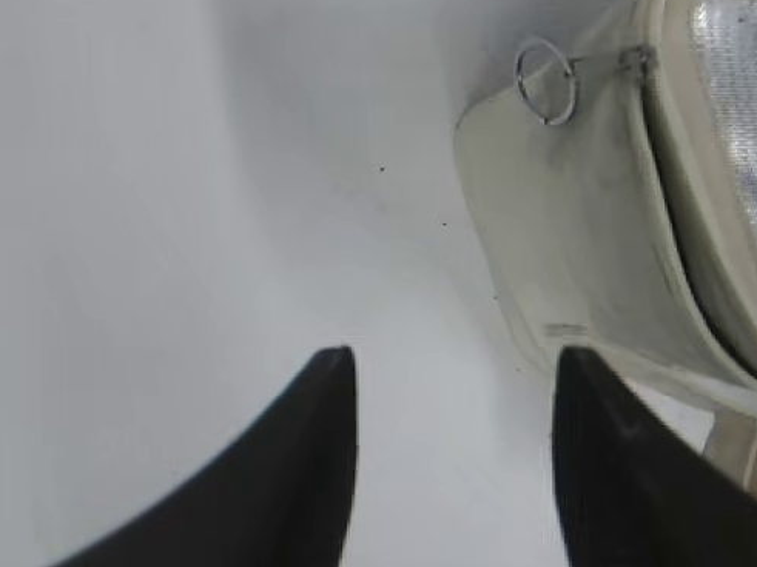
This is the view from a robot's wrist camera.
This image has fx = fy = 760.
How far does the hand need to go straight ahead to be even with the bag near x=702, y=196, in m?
0.100 m

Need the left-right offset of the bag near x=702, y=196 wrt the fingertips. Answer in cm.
7.0 cm to the right

